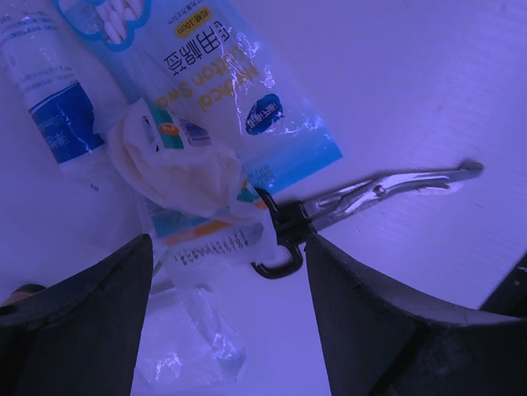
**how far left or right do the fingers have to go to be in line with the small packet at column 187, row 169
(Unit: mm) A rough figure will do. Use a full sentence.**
Relative to the jaws, the side-to-side position of the small packet at column 187, row 169 is 21 mm to the left.

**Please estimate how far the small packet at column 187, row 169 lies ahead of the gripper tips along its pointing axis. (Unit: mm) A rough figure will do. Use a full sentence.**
In the pointing direction, the distance still to close between the jaws and the small packet at column 187, row 169 is 43 mm.

